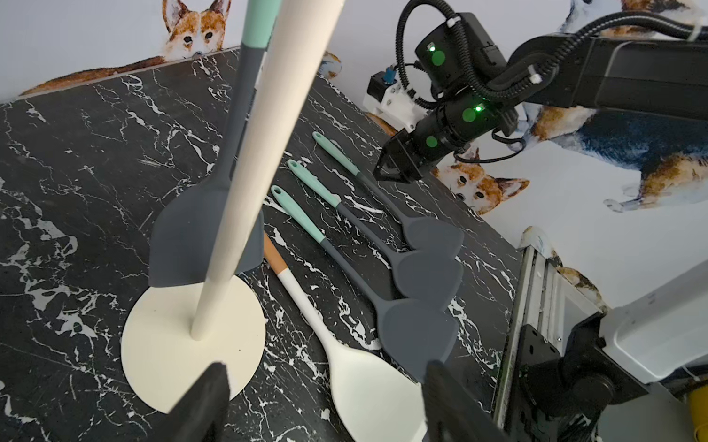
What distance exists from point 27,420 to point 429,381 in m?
0.33

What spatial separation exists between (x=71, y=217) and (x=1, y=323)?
107 millimetres

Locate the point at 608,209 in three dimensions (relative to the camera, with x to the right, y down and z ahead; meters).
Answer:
(0.460, -0.023, 0.615)

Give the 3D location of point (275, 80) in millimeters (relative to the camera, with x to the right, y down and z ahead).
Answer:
(-28, -47, 108)

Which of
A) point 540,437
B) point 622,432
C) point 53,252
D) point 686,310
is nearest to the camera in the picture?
point 53,252

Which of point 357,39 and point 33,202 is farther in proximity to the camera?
point 357,39

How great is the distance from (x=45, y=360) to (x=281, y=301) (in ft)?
0.72

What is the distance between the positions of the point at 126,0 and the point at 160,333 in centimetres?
42.8

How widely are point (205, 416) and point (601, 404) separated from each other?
48.2 centimetres

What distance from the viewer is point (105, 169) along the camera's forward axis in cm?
35.7

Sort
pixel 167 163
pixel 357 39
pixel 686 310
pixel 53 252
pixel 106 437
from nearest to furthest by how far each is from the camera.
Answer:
pixel 106 437 < pixel 53 252 < pixel 686 310 < pixel 167 163 < pixel 357 39

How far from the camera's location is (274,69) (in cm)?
10.5

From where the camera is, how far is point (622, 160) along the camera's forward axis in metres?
0.56

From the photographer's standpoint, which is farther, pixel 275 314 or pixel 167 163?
pixel 167 163

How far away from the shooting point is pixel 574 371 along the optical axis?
16.49 inches

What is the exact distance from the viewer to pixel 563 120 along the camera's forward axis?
576 mm

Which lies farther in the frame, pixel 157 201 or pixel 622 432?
pixel 622 432

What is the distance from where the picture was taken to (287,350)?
36.2 centimetres

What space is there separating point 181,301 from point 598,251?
73.7 centimetres

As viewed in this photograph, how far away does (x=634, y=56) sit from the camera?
27.4cm

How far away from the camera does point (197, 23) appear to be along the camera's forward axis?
0.52 m

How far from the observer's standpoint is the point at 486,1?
0.54 meters

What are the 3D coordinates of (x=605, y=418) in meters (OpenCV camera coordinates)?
(0.392, 0.288, 0.551)
